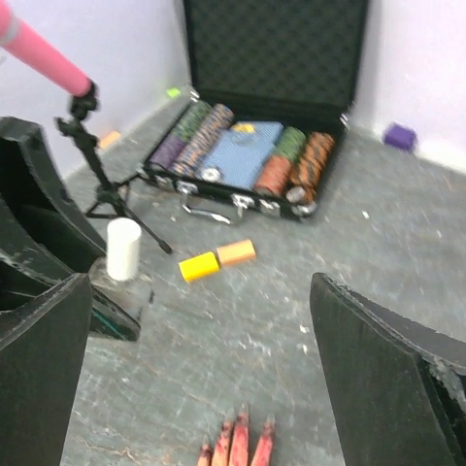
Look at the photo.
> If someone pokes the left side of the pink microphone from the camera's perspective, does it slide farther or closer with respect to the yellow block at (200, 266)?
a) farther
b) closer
b)
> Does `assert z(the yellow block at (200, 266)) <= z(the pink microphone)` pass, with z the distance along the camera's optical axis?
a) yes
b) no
b)
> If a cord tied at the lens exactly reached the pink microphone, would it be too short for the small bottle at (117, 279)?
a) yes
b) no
b)
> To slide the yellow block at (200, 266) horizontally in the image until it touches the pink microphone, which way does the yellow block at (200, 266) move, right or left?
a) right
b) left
b)
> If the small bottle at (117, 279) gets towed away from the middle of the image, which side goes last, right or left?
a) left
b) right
b)
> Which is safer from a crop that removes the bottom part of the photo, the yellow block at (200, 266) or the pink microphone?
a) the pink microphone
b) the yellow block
a)
